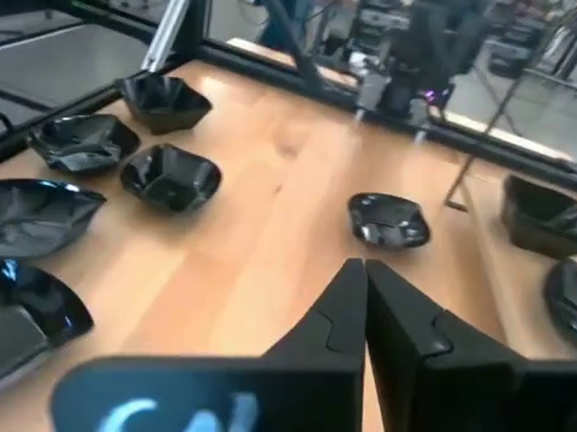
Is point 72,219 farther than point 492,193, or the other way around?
point 492,193

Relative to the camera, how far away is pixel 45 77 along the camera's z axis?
2019mm

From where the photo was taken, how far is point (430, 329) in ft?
0.21

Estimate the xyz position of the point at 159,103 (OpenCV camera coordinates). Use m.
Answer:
(-0.153, -0.135, 0.483)

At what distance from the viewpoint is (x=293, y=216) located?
1.329 ft

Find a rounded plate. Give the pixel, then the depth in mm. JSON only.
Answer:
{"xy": [390, 222], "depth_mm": 401}

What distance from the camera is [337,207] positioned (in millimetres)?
435

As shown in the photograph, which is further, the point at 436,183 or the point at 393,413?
the point at 436,183

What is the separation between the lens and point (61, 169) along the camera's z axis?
35.0 cm

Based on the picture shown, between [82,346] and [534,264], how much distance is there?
0.39 meters

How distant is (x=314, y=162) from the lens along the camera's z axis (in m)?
0.49

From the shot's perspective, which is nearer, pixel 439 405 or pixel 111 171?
pixel 439 405

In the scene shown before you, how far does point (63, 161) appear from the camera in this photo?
35.0 centimetres

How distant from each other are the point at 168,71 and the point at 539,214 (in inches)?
21.42

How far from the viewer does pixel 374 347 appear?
85 mm

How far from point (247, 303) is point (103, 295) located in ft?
0.33

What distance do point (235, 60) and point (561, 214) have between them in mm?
519

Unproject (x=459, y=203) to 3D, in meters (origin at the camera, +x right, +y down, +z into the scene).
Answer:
(0.222, -0.016, 0.492)
